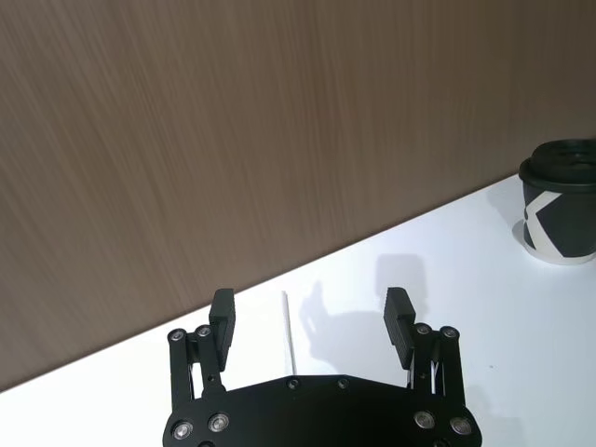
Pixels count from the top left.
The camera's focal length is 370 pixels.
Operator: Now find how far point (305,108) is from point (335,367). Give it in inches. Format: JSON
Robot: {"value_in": 10.2}
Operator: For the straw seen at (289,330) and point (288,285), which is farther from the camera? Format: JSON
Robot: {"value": "point (288,285)"}
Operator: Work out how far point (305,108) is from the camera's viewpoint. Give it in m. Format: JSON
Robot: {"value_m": 0.387}
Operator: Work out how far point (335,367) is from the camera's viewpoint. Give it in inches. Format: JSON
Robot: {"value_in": 12.6}
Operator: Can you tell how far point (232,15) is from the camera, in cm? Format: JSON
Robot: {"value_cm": 32.4}
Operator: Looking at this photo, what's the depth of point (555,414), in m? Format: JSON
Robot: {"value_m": 0.253}
